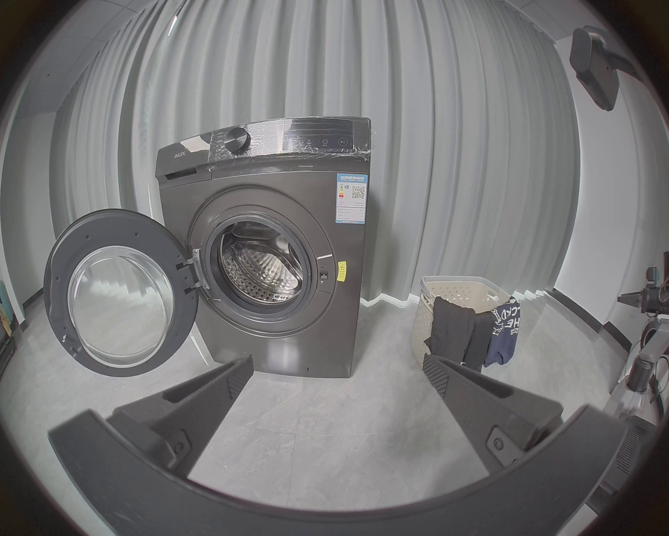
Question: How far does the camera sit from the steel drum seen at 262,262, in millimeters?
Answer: 781 mm.

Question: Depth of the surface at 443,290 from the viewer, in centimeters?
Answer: 76 cm.

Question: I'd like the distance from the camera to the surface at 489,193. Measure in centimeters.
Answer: 89 cm.

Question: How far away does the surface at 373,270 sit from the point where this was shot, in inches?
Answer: 42 in.

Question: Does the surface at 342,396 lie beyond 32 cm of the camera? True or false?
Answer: True.

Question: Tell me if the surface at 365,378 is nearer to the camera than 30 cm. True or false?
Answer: False.

